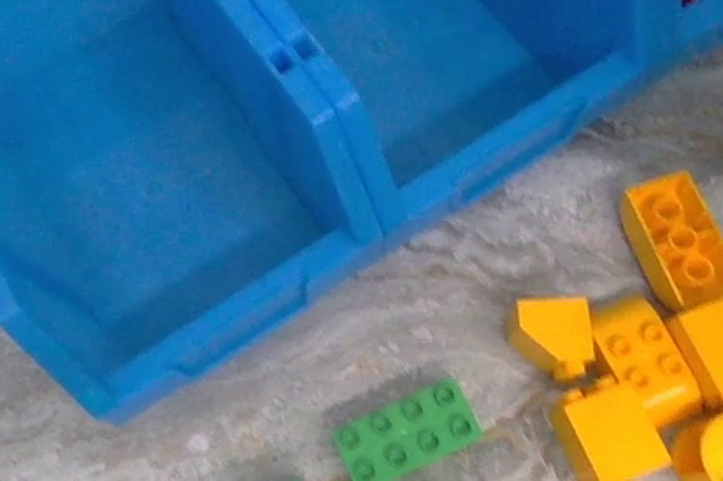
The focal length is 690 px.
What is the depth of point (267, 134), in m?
0.35
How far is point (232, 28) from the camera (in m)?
0.29
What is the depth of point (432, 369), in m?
0.34
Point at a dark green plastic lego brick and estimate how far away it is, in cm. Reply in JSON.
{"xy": [413, 432], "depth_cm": 31.9}
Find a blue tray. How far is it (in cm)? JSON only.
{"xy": [178, 102], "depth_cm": 39.8}
